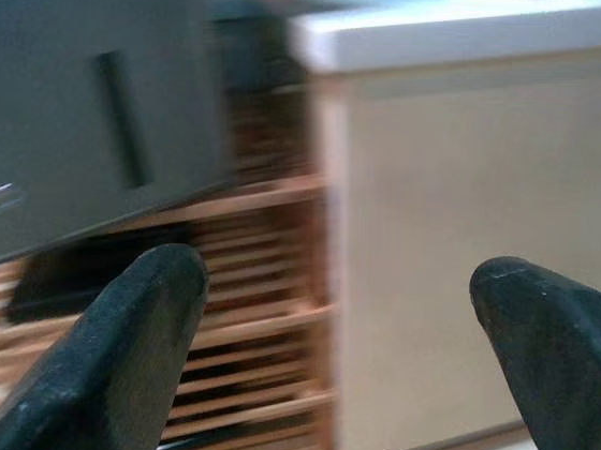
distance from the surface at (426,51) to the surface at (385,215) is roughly 17 cm
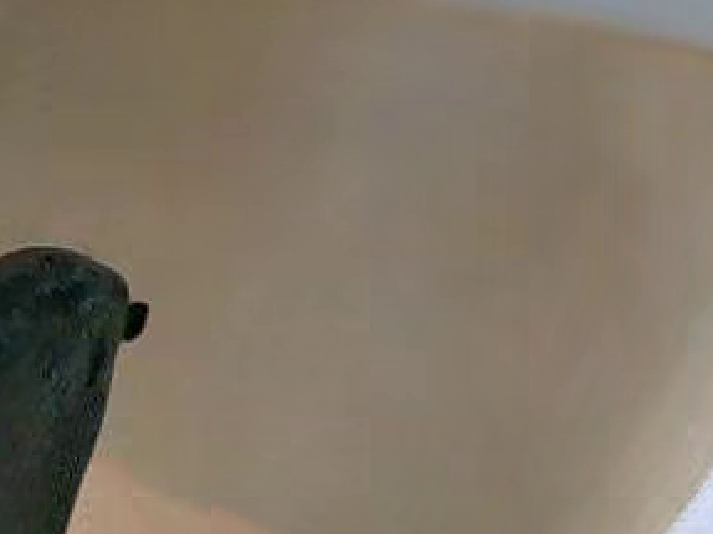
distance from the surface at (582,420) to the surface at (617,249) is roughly 11 cm
